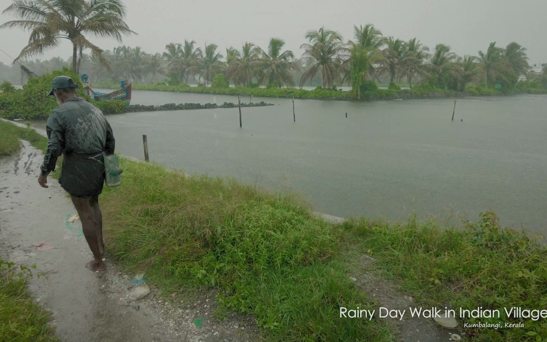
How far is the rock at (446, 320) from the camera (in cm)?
241.8
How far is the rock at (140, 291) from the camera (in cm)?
278.7
